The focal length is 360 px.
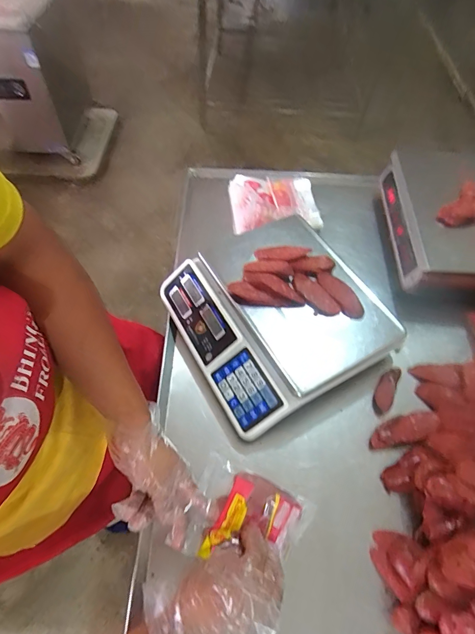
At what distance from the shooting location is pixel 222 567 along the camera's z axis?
1.455ft

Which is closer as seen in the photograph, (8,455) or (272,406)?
(8,455)

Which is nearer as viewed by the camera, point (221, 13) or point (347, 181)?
point (347, 181)

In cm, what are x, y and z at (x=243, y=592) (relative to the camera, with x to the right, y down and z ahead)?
(0.7, 31.7, 41.1)

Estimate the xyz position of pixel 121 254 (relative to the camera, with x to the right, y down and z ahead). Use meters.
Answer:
(-0.562, -0.300, 1.759)

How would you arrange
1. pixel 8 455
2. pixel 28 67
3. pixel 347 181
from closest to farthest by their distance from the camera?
1. pixel 8 455
2. pixel 347 181
3. pixel 28 67

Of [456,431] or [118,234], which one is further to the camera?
[118,234]

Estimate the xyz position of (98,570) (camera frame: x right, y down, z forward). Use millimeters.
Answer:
(-441, 805, 1129)

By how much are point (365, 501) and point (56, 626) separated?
1.104m

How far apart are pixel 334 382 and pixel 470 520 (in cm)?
24.6

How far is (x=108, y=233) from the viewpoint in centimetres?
183.4

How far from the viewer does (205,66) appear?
2.033 metres

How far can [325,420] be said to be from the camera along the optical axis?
62.8 centimetres

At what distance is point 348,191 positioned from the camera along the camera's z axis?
90.9cm

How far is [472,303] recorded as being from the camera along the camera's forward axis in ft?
2.299

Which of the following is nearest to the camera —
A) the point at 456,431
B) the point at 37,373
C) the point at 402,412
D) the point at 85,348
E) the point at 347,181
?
the point at 37,373

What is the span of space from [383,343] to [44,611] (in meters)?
1.284

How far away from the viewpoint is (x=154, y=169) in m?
2.073

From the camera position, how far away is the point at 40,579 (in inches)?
44.19

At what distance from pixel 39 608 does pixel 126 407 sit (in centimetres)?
110.6

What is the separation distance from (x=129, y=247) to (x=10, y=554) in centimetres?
152.0

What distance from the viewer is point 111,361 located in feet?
1.479

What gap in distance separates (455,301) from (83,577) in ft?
4.304
